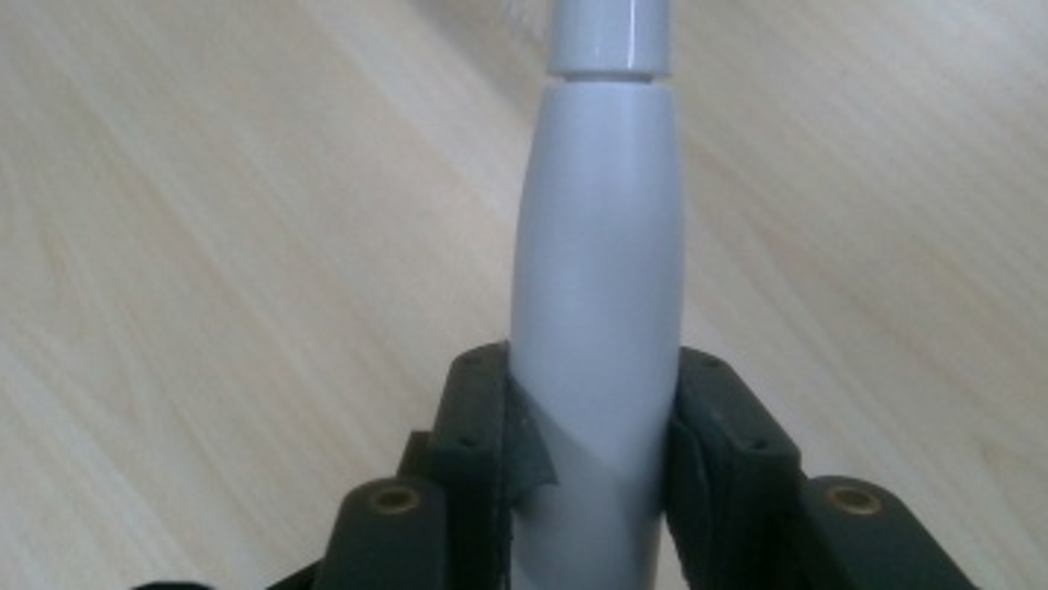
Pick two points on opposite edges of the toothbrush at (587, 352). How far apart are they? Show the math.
Physical size ≈ 2.3 cm
Opposite edges: (509, 352), (676, 352)
Size in the image = 676 - 509 = 167 px
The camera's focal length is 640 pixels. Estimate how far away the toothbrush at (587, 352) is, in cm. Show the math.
Distance = focal length * physical size / size in the image = 640 * 2.3 / 167 = 8.8 cm
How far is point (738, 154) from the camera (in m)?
0.218
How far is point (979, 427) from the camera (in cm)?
19.7
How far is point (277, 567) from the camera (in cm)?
18.7
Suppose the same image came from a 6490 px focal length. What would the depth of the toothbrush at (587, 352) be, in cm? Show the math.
Distance = focal length * physical size / size in the image = 6490 * 2.3 / 167 = 89.4 cm
